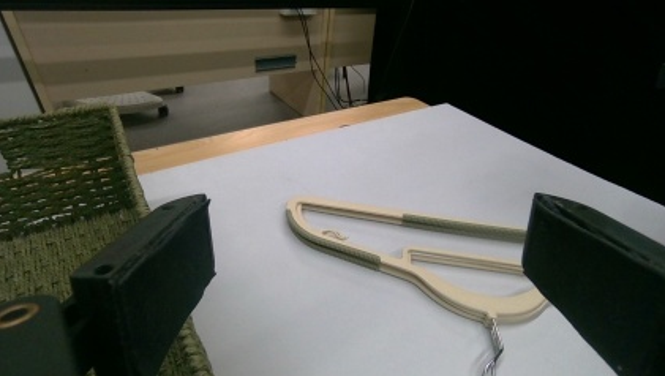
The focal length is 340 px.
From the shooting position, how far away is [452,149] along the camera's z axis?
0.578m

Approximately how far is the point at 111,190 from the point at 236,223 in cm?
13.4

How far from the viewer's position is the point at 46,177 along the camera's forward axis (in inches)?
12.64

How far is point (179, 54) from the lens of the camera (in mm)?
1360

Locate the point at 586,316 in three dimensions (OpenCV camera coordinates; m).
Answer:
(0.055, 0.028, 0.074)

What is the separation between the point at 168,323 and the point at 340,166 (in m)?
0.434

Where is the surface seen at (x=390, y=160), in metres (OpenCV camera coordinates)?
(0.090, -0.043, 0.529)

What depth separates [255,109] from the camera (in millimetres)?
2030

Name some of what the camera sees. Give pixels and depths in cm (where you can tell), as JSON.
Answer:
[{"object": "hanger", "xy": [408, 253]}, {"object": "basket", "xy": [67, 179], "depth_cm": 33.2}]

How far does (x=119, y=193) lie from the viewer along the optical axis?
0.366 meters

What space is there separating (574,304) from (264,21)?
162.0cm

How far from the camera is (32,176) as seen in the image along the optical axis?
313 mm

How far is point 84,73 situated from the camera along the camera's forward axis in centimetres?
120.9

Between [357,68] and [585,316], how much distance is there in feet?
7.709

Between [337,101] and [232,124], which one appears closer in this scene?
[232,124]

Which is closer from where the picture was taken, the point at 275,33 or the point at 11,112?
the point at 11,112

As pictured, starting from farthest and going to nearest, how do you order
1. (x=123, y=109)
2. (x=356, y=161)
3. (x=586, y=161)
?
(x=123, y=109) → (x=586, y=161) → (x=356, y=161)

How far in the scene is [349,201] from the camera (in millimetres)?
437
